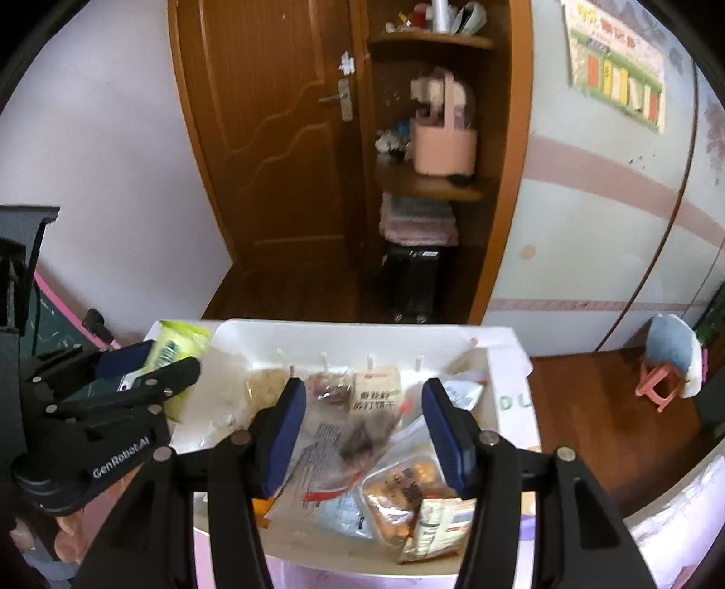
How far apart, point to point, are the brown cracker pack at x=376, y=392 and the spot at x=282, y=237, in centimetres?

132.9cm

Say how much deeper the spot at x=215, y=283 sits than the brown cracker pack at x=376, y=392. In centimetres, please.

110.2cm

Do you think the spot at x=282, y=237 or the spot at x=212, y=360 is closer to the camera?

the spot at x=212, y=360

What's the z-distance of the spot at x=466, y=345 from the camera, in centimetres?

29.8cm

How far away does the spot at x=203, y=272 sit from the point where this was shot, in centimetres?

128.0cm

